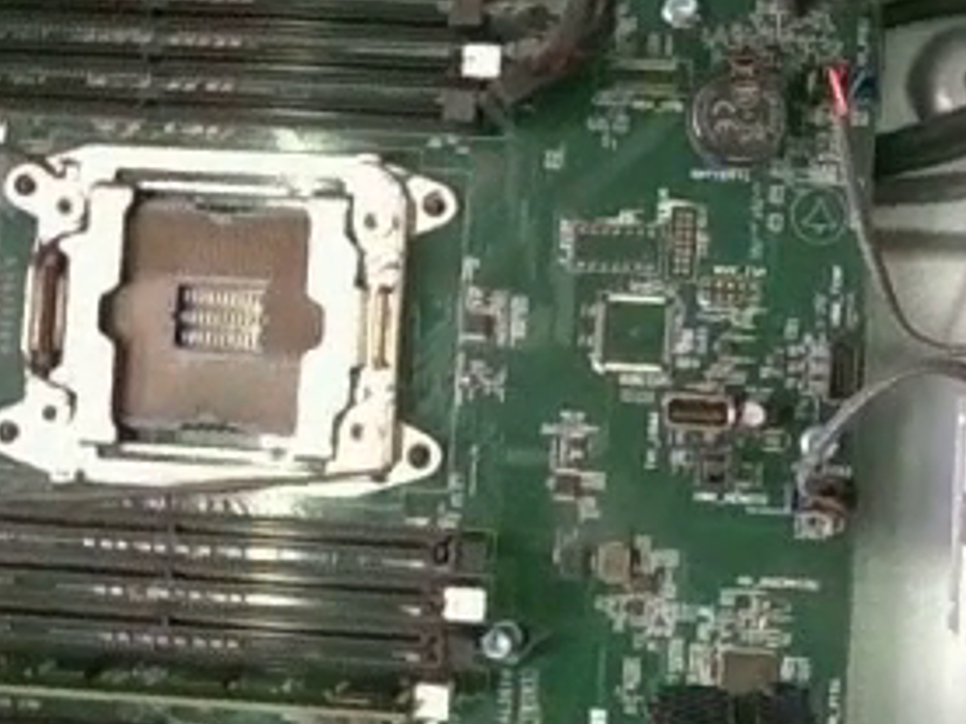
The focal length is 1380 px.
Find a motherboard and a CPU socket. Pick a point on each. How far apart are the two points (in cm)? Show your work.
Motherboard: pixel (169, 452), depth ≈ 30.5 cm
CPU socket: pixel (218, 292), depth ≈ 30.8 cm
Gap in the image plane ≈ 3.7 cm
Depth gap = 30.8 - 30.5 = 0.3 cm
Distance = √(gap in the image plane² + depth gap²) = √(3.7² + 0.3²) = 3.7 cm
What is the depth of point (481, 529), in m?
0.306
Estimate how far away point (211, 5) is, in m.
0.309
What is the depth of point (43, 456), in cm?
30.9
